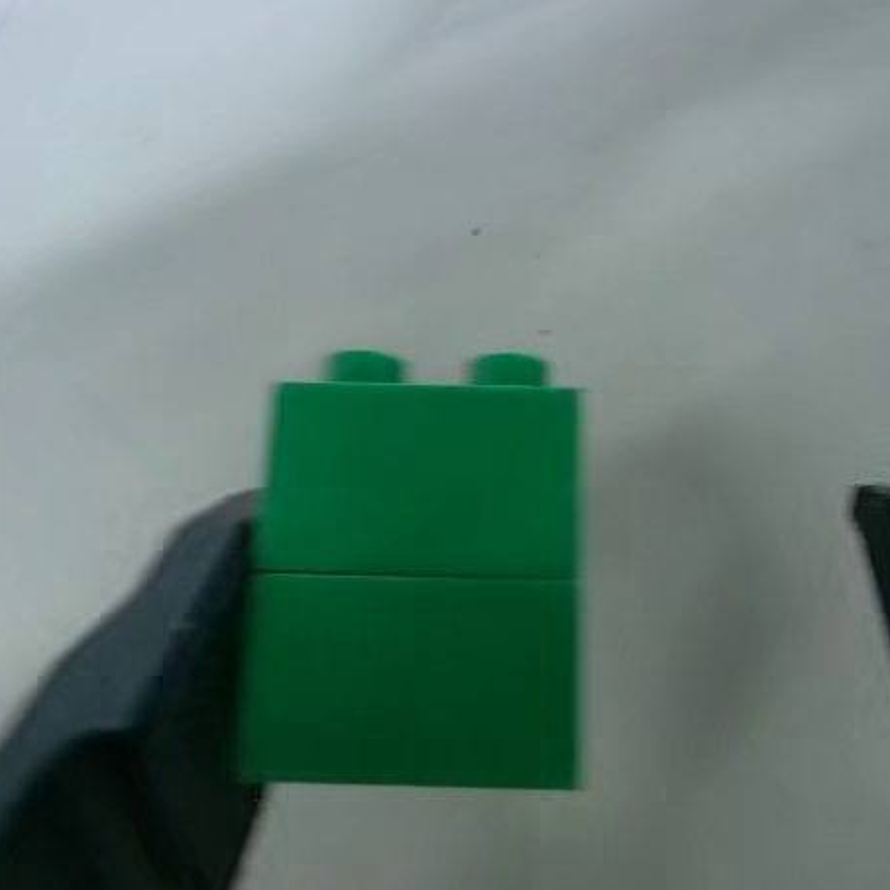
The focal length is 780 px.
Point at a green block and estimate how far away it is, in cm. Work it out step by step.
Position in the image: (380, 680)
Opposite edges: (245, 677), (577, 684)
Span in the image = sqrt((577 - 245)^2 + (684 - 677)^2) = 332 px
Real span ≈ 3.1 cm
Distance = focal length * real span / span in the image = 780 * 3.1 / 332 = 7.3 cm
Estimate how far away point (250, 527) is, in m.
0.077
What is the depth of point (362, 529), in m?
0.074
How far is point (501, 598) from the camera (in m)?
0.072
